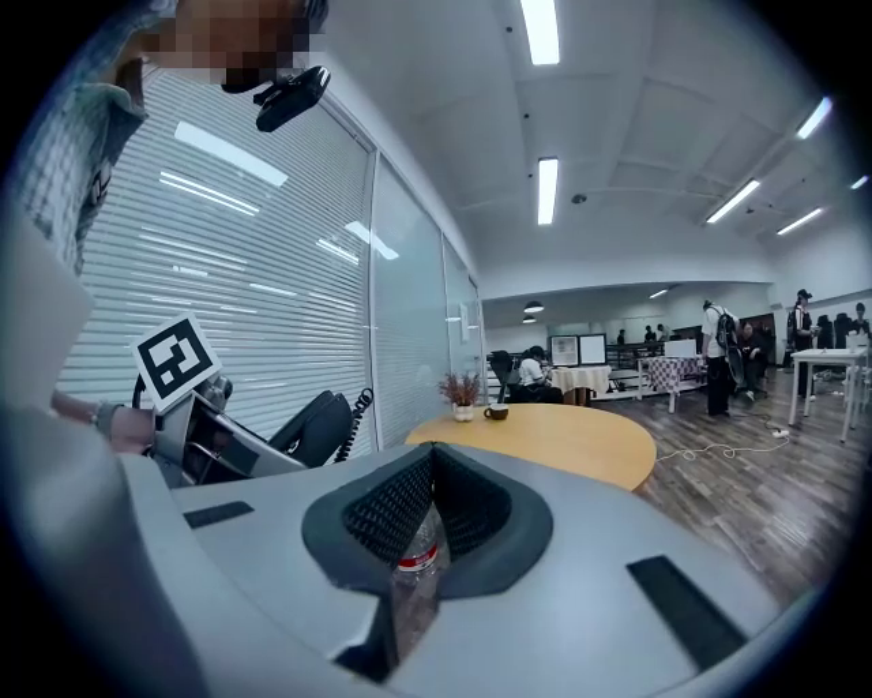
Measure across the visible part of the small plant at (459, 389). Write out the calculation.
Actual span ≈ 20.6 cm
Edge pixels: (439, 388), (478, 390)
Span in the image = √((478 − 439)² + (390 − 388)²) = 39 px
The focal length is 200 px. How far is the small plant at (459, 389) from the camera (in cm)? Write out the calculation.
Distance = focal length × actual span ÷ span in the image = 200 × 20.6 ÷ 39 = 105.6 cm
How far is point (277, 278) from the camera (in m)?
0.533
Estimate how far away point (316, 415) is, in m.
0.195
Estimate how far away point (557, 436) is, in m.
0.699
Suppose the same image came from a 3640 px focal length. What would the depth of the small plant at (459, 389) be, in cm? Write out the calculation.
Distance = focal length × actual span ÷ span in the image = 3640 × 20.6 ÷ 39 = 1922.7 cm
